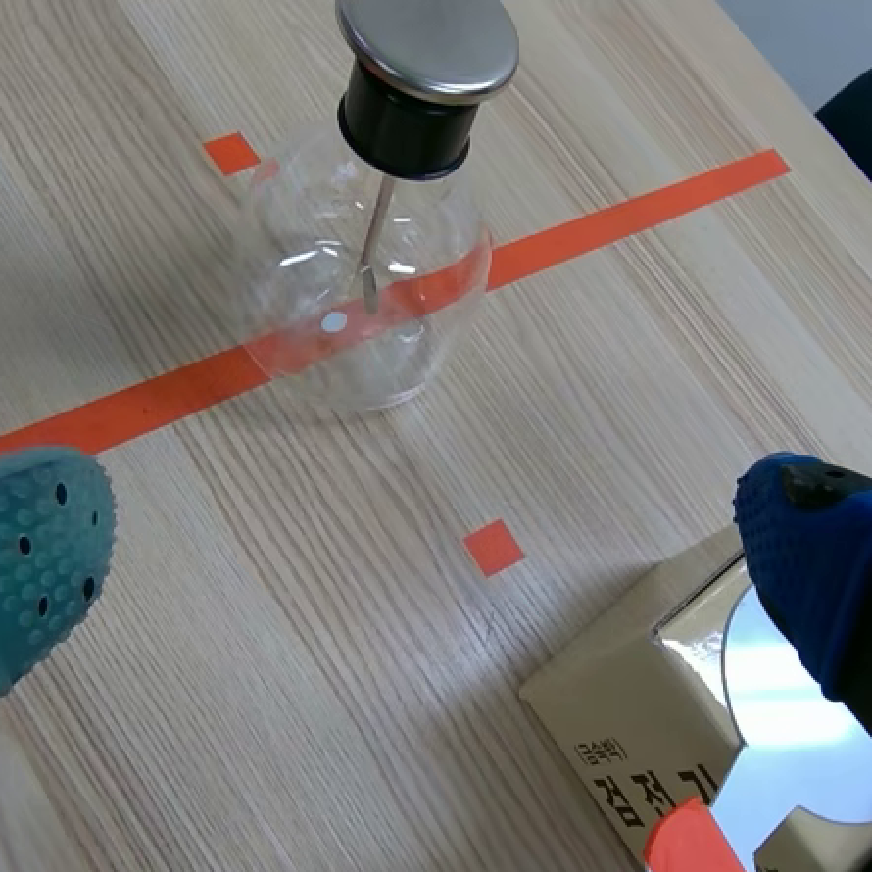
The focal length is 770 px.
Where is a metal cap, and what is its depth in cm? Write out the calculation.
Location: (441, 49)
Edge pixels: (353, 52), (518, 52)
Apparent span = 518 - 353 = 165 px
True span ≈ 4.5 cm
Distance from the camera = focal length * true span / apparent span = 770 * 4.5 / 165 = 21.0 cm
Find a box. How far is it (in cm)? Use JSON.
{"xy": [629, 700], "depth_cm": 22.1}
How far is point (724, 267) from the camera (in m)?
0.419
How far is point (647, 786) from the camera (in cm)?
23.7
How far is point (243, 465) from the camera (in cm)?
29.3
